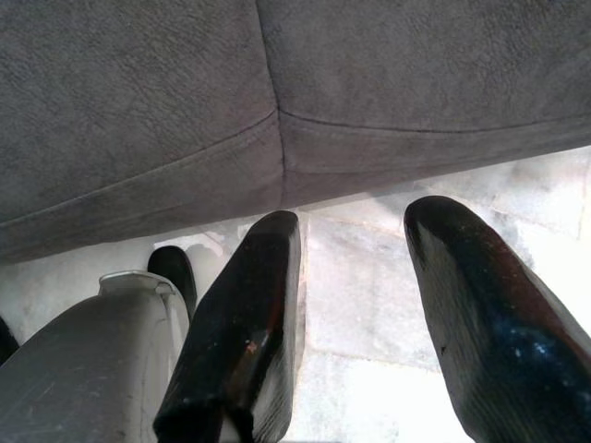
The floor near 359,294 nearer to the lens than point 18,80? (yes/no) no
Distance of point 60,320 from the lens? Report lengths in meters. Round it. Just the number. 0.21
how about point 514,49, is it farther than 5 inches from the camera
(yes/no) yes
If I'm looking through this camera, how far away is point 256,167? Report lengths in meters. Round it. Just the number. 0.28
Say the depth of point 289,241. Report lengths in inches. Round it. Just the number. 3
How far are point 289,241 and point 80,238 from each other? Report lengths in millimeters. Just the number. 283
